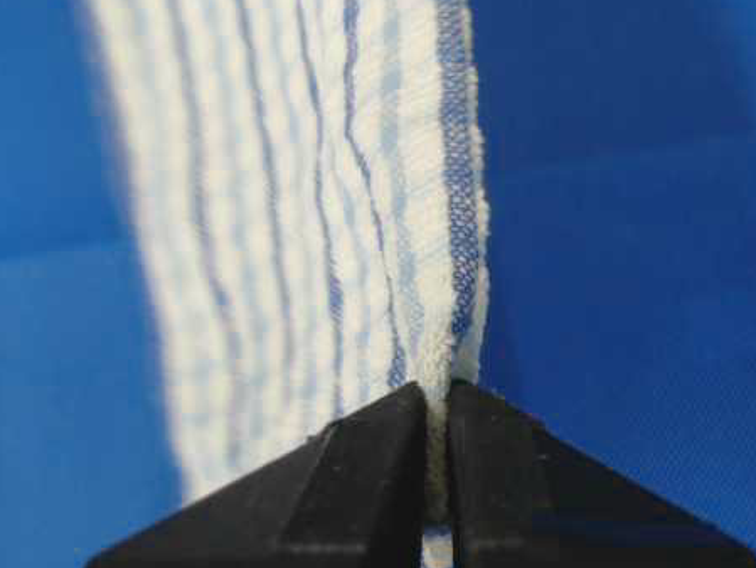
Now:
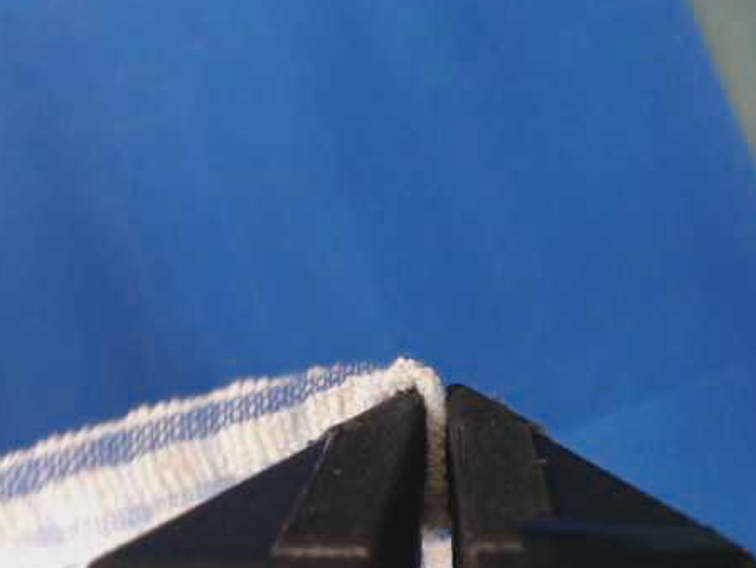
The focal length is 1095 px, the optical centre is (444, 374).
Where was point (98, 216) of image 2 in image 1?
out of view
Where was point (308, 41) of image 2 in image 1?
out of view
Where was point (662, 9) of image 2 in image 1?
out of view
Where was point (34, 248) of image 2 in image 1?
out of view
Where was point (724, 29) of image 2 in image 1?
out of view
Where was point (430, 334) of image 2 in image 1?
out of view
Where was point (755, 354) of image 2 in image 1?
out of view
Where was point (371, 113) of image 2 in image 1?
out of view
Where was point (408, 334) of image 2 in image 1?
out of view
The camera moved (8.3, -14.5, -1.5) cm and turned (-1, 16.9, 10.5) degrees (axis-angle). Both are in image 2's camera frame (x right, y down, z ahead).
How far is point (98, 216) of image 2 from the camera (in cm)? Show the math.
Same point in image 1: out of view, so can't triangulate
Depth ~ 33.9 cm
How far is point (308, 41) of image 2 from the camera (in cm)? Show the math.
Same point in image 1: out of view, so can't triangulate
Depth ~ 36.1 cm
